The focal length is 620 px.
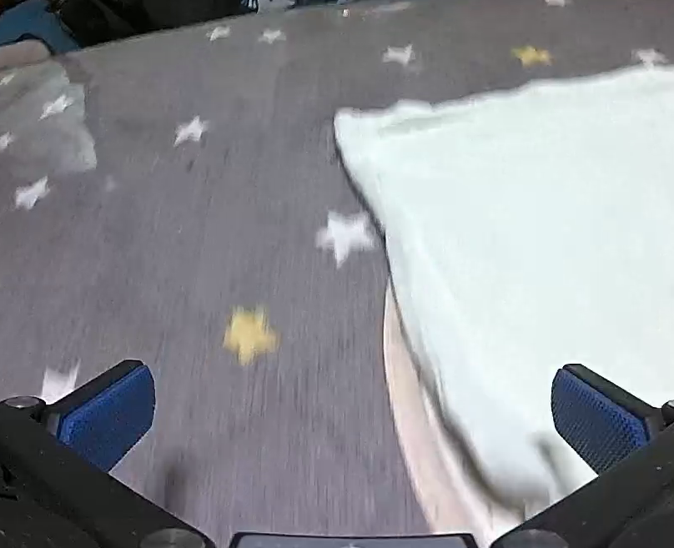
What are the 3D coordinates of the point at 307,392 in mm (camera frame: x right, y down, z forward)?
(-10, 39, 202)

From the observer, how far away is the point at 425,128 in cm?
29.8

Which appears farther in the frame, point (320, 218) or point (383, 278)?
point (320, 218)

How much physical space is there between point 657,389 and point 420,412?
77 mm

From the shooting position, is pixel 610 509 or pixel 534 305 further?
pixel 534 305

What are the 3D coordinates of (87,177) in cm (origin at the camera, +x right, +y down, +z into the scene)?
(-14.0, -5.2, 32.6)

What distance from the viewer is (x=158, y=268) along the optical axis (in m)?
0.259

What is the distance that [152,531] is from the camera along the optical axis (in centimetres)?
6.7

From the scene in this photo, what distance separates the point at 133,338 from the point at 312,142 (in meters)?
0.141

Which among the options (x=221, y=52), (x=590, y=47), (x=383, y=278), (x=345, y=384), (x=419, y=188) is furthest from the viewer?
(x=221, y=52)

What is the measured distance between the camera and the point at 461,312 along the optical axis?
21.9 cm

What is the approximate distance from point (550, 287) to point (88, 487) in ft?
0.592

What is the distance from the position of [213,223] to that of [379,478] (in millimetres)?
146

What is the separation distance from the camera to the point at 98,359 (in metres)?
0.225

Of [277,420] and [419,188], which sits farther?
[419,188]

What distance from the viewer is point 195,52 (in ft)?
1.427

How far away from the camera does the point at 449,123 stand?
0.301 m

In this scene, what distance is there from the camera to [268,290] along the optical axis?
239mm

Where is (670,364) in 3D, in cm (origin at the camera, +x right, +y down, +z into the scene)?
(10.9, 3.2, 18.3)

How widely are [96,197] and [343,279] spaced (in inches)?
6.04

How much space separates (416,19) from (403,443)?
0.337 meters

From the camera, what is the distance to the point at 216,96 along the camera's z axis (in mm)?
373

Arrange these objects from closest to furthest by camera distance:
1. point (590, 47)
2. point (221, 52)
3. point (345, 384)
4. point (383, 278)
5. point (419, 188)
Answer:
1. point (345, 384)
2. point (383, 278)
3. point (419, 188)
4. point (590, 47)
5. point (221, 52)
